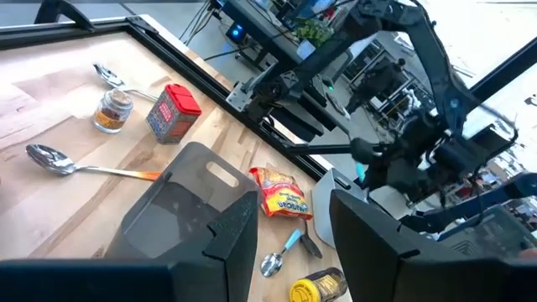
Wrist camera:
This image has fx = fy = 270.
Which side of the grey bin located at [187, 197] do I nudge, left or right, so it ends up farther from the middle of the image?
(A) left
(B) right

B

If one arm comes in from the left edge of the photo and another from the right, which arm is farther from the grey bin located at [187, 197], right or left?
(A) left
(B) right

B

